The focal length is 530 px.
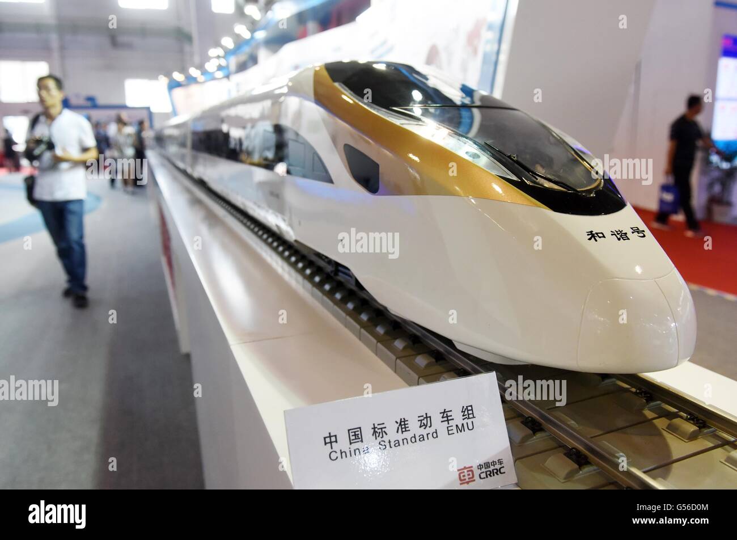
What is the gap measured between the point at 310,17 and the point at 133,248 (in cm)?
621

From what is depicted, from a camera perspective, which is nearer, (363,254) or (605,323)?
(605,323)

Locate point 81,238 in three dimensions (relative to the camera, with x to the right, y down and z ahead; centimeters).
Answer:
(-309, -34, 574)

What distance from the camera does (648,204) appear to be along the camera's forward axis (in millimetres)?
10117

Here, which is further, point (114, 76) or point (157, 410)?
point (114, 76)

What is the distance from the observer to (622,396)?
1876 millimetres

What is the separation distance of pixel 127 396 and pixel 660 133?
9.45m

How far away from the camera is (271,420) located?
5.30 ft

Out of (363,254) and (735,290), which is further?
(735,290)

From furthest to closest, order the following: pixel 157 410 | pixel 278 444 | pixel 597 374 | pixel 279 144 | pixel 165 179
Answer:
pixel 165 179, pixel 157 410, pixel 279 144, pixel 597 374, pixel 278 444

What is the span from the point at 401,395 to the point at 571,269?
0.68m

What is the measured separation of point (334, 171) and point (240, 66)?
55.6ft

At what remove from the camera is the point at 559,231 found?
1.66m

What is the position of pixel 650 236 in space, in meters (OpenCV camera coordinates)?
(0.93, -0.11, 1.76)

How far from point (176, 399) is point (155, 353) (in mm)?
961

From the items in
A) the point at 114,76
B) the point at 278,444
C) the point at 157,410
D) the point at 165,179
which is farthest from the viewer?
the point at 114,76

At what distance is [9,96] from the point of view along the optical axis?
2427 cm

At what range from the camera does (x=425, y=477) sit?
128 centimetres

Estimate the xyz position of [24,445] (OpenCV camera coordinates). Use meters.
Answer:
(-2.34, 1.19, 3.62)

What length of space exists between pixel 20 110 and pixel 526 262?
28.4 m

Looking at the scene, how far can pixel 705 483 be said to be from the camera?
1.46 meters

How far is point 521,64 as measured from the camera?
409 centimetres

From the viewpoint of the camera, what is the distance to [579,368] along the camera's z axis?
158cm
